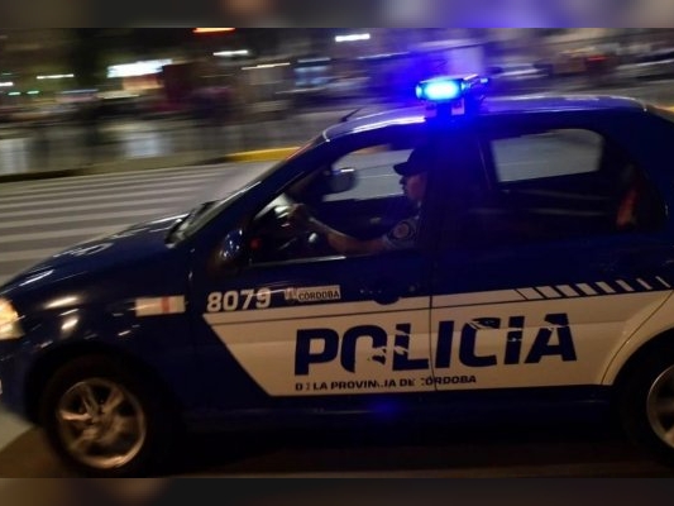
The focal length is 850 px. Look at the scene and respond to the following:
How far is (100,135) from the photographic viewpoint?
20299mm

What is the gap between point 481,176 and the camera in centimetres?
362

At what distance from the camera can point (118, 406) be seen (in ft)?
12.2

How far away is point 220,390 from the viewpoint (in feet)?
11.9

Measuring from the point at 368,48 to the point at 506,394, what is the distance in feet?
56.4

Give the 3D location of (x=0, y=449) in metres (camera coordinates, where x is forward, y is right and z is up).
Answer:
(4.26, -1.68, -0.98)

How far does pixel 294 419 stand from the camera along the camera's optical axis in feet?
11.9

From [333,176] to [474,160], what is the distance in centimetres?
74

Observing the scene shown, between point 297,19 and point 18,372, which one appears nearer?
point 18,372

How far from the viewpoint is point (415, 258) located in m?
3.45

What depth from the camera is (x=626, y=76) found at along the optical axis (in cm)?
2249

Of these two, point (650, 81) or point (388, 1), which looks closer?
point (388, 1)

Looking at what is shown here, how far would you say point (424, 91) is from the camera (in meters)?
3.73

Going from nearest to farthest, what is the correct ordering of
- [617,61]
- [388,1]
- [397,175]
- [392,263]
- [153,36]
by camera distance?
[392,263] → [397,175] → [388,1] → [153,36] → [617,61]

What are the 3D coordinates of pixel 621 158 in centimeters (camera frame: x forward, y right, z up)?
(359, 119, 39)

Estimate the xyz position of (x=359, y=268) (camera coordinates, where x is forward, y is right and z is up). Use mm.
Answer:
(3463, 92, -64)

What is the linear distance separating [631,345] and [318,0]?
122 inches

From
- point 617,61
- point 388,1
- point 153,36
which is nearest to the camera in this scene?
point 388,1

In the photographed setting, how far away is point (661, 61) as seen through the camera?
22.5 metres

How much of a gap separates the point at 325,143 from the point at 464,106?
619mm

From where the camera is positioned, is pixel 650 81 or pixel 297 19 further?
pixel 650 81

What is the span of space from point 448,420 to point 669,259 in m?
1.09

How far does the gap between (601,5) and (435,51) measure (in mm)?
3699
